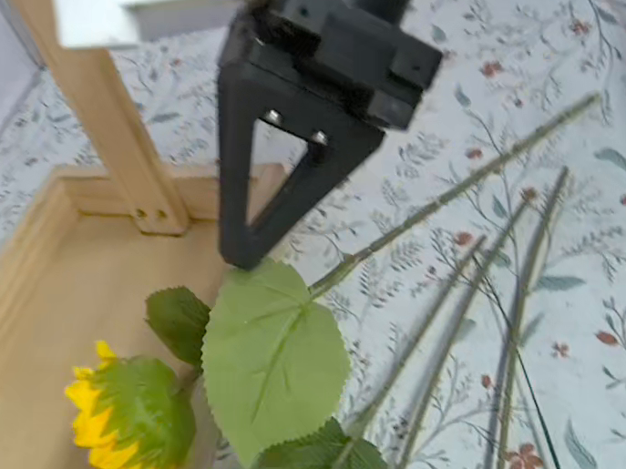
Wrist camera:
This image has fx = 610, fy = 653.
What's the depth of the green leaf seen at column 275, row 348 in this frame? About 247 mm
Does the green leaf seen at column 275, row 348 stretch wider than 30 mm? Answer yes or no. Yes
